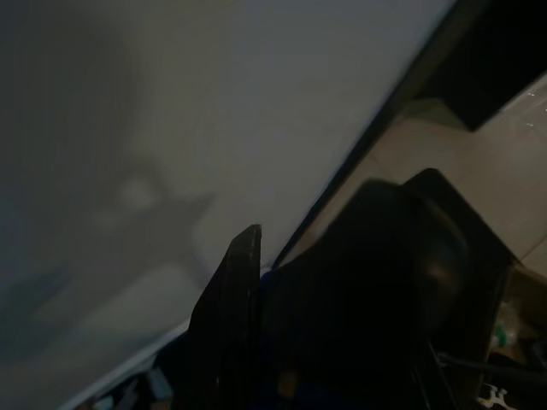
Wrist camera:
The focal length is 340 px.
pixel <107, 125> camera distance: 12.9 centimetres.
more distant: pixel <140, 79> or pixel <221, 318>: Pixel <140, 79>.
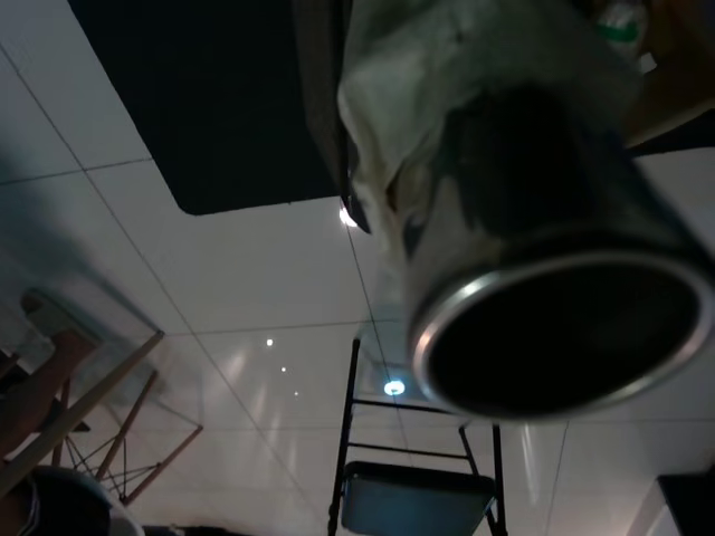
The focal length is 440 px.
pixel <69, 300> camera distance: 118.2 centimetres.
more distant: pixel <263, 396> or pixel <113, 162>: Pixel <263, 396>.
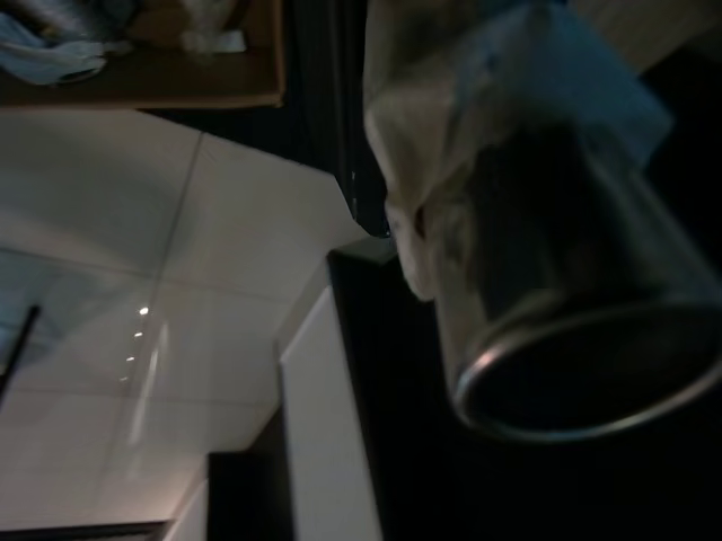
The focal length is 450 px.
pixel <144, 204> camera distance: 81.0 centimetres.
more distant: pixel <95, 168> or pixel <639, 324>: Pixel <95, 168>.
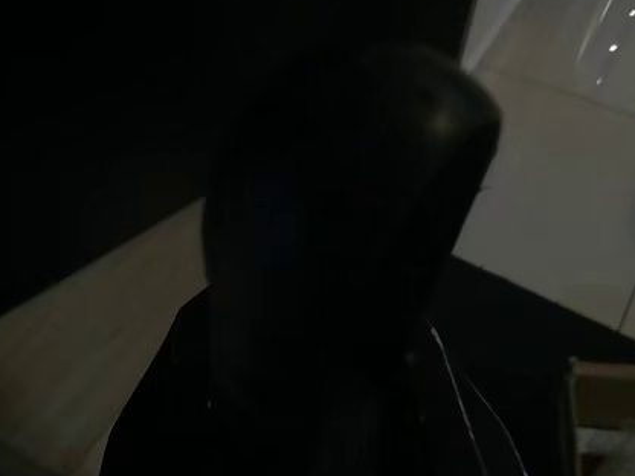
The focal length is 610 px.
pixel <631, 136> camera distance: 94.4 centimetres.
